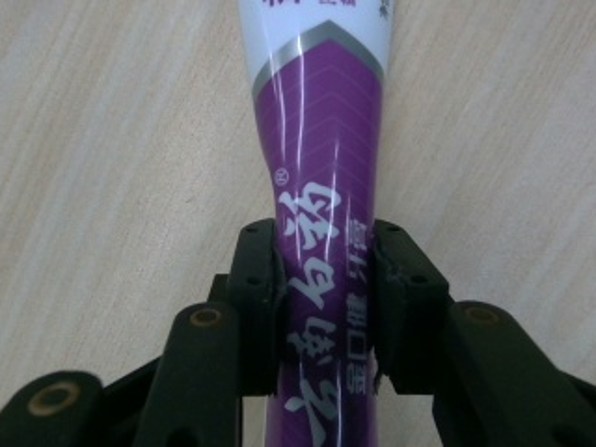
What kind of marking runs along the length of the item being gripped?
White Chinese characters

Which has the lower depth value, the point at column 397, row 177 or the point at column 397, row 304?
The point at column 397, row 304

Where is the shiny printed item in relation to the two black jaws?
It is between the two black jaws.

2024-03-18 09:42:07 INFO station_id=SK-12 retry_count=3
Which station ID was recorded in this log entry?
The station ID recorded is SK-12.

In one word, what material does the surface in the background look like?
Wood

the depth at the tube located at column 321, row 140? Spell it out.
Eight centimetres

does the point at column 94, row 112 exceed 20 centimetres in distance from the camera
No

